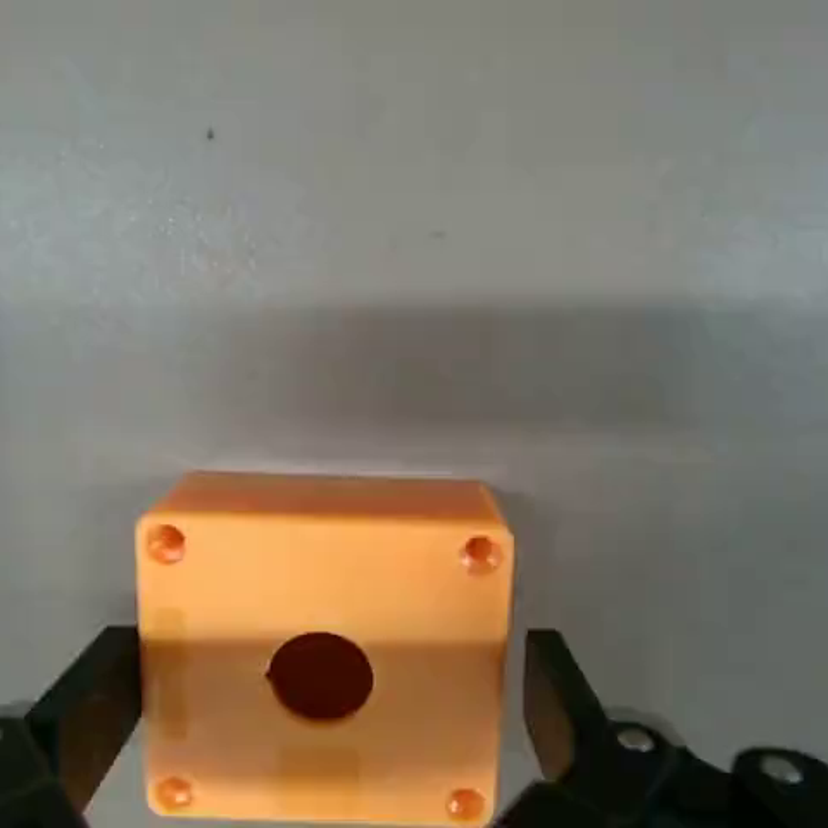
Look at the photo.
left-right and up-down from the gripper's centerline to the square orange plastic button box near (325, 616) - left by 1mm and up by 13mm
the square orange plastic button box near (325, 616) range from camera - 137mm
